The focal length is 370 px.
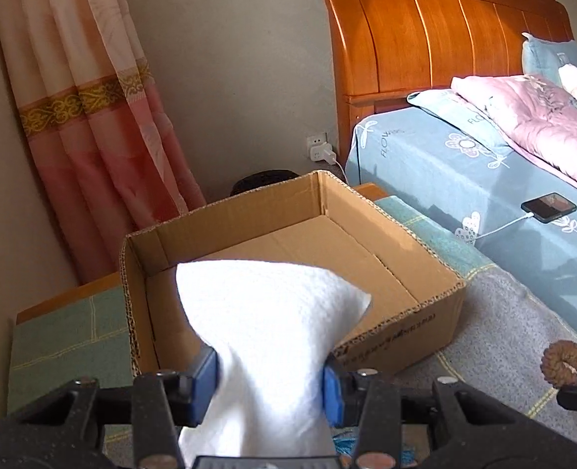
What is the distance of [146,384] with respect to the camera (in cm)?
8.6

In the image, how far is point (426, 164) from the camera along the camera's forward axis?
35.56 inches

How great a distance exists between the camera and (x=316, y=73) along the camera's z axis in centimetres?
123.7

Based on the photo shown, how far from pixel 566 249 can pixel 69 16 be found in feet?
3.475

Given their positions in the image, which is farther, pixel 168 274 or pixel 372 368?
pixel 168 274

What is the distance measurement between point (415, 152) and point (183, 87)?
2.363ft

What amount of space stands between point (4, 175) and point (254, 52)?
0.885 meters

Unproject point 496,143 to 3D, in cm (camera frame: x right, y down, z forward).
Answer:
(59.2, -26.9, 91.2)

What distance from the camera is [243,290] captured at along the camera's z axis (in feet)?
0.487

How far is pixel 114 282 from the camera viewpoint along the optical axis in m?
0.421

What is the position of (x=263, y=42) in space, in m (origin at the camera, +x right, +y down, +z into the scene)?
(-0.075, -0.641, 1.111)

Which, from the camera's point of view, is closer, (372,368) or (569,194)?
(372,368)

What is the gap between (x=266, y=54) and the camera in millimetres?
1135

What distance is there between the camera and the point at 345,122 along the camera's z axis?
3.977 ft

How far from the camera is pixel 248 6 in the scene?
1028 millimetres

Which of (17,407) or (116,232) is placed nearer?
(17,407)

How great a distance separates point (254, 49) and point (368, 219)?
96.6 cm
